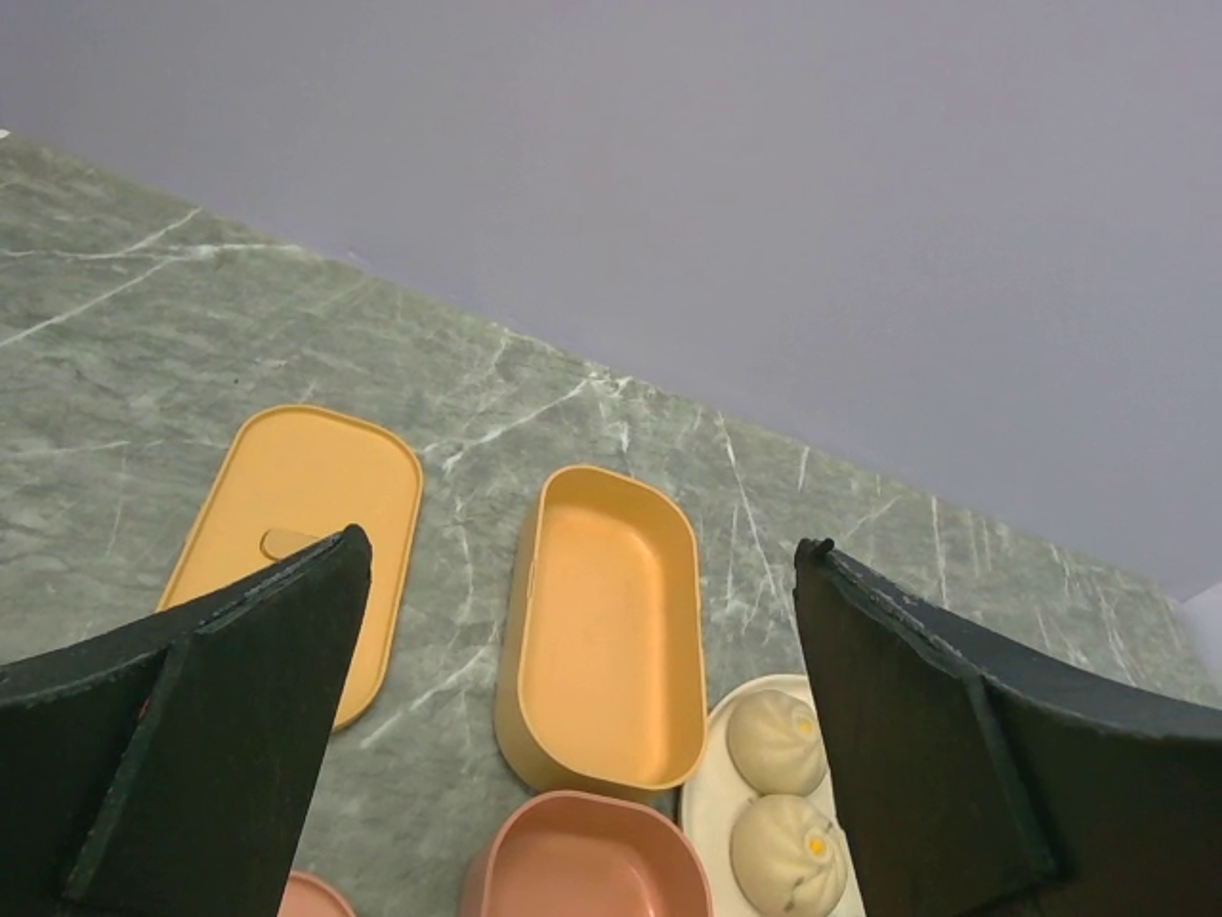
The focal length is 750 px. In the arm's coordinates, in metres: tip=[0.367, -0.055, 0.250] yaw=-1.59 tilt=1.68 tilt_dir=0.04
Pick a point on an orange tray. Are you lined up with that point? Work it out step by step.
Orange tray: at (600, 688)
Spot straight below the gripper: (333, 884)
Error right in the picture ≈ 0.114 m
Error up in the picture ≈ 0.116 m
Picture right, in the arm's axes = (cos(yaw), sin(yaw)) = (cos(-1.59), sin(-1.59)) = (-0.019, -1.000)
Picture up, in the arm's axes = (-sin(yaw), cos(yaw)) = (1.000, -0.019)
Move = error right · picture right + error up · picture up = 0.114 · (-0.019, -1.000) + 0.116 · (1.000, -0.019) = (0.114, -0.116) m
Target = tip + move = (0.367, -0.055) + (0.114, -0.116) = (0.481, -0.171) m
Length of the move = √(0.114² + (-0.116)²) = 0.163 m
Lined up (within 0.02 m)? 0.163 ≥ 0.02, so no
